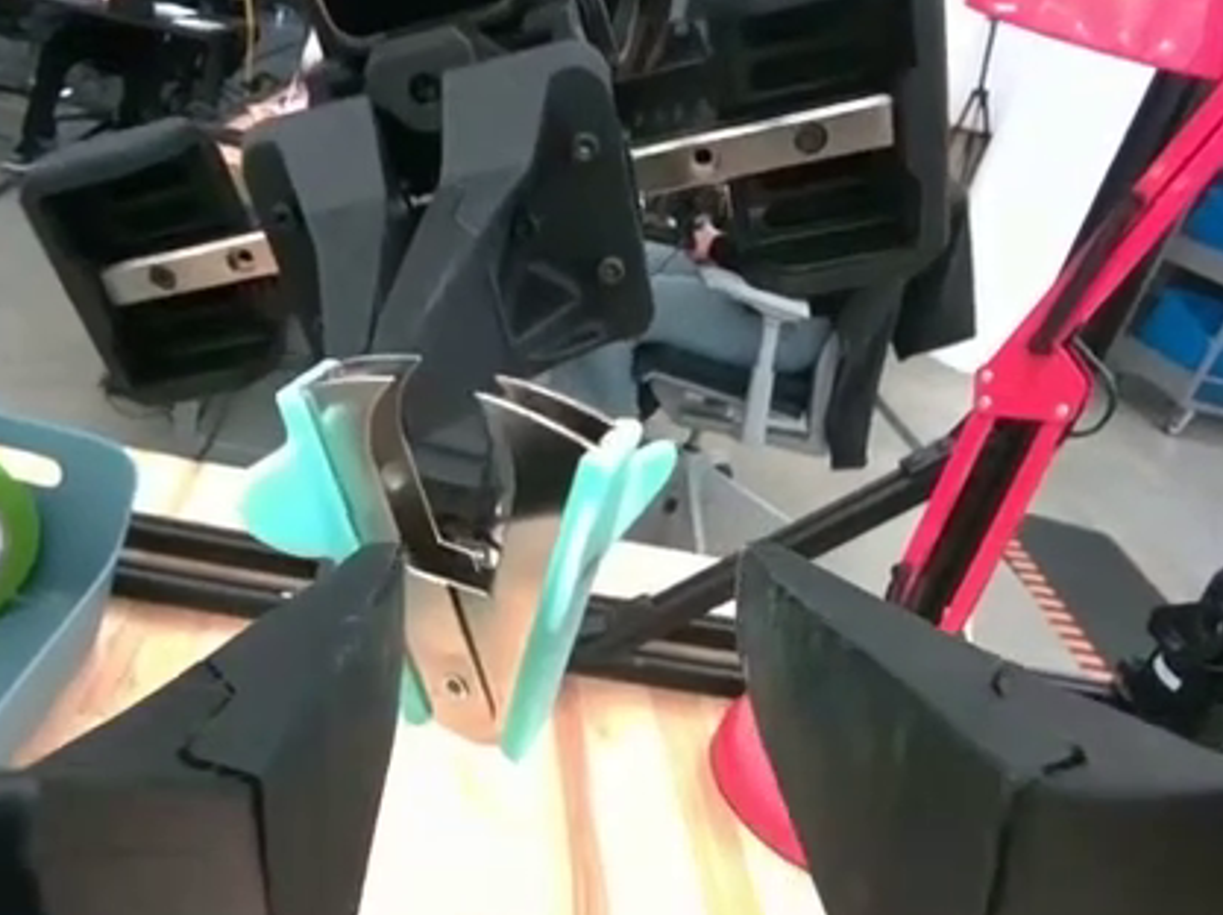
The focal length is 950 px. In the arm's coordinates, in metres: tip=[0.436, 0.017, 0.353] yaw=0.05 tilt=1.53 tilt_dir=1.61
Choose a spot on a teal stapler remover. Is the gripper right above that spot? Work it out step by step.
Teal stapler remover: at (458, 555)
Going straight down, the gripper lands at: (577, 582)
Offset right in the image ≈ -0.013 m
Offset up in the image ≈ 0.017 m
Image right, in the arm's axes = (cos(yaw), sin(yaw)) = (cos(0.05), sin(0.05)) = (0.999, 0.050)
Image up, in the arm's axes = (-sin(yaw), cos(yaw)) = (-0.050, 0.999)
Move = offset right × image right + offset up × image up = -0.013 × (0.999, 0.050) + 0.017 × (-0.050, 0.999) = (-0.014, 0.016) m
New position = tip + move = (0.436, 0.017) + (-0.014, 0.016) = (0.422, 0.033) m
Length of the move = √((-0.014)² + 0.016²) = 0.021 m
Lined up (within 0.02 m)? 0.021 ≥ 0.02, so no
